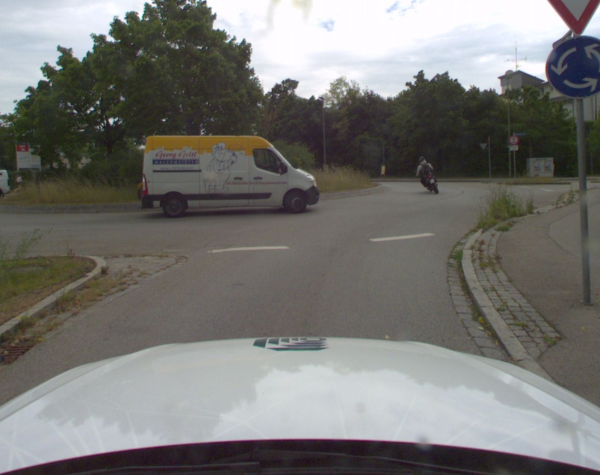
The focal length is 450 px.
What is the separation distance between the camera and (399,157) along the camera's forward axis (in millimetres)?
41856

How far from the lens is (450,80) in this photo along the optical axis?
36.5m

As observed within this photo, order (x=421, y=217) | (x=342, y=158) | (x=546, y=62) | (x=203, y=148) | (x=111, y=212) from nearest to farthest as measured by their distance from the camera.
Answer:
(x=546, y=62), (x=421, y=217), (x=203, y=148), (x=111, y=212), (x=342, y=158)

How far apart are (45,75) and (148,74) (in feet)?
36.4

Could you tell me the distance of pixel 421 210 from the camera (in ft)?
44.5

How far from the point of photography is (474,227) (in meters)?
10.1

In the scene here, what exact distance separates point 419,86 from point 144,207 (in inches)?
1177

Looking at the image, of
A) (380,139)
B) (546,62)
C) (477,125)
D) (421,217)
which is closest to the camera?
(546,62)

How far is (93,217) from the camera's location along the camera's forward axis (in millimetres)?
14085

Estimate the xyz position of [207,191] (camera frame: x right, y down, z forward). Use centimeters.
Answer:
(-280, -140, 1331)

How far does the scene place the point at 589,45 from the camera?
4164 millimetres

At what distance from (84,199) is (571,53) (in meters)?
16.6

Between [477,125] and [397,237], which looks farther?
[477,125]

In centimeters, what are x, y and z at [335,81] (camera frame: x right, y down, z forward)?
(381, -1665, 4669)

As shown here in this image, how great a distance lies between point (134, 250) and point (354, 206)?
8.45m

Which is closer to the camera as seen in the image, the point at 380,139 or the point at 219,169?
the point at 219,169

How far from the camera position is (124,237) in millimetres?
9923

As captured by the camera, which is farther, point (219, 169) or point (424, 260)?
point (219, 169)

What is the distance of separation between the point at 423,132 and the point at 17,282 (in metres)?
36.0

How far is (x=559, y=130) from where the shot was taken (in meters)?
36.1

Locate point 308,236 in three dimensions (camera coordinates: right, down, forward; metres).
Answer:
(0.16, -0.05, 9.80)

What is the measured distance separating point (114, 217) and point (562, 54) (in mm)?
12750

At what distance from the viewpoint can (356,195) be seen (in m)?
19.3
